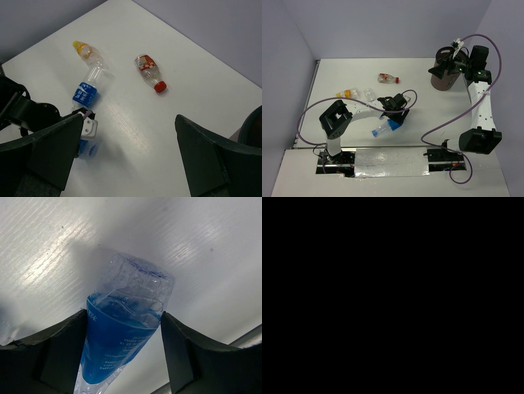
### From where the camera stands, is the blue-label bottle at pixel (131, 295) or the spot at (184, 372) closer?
the spot at (184, 372)

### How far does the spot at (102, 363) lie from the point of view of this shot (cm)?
14 centimeters

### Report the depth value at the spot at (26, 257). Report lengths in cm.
14 centimeters

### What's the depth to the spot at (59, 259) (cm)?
14 centimeters

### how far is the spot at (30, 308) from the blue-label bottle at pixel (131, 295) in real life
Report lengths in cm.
10 centimeters

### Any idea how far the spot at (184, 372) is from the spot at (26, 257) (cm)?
15 centimeters

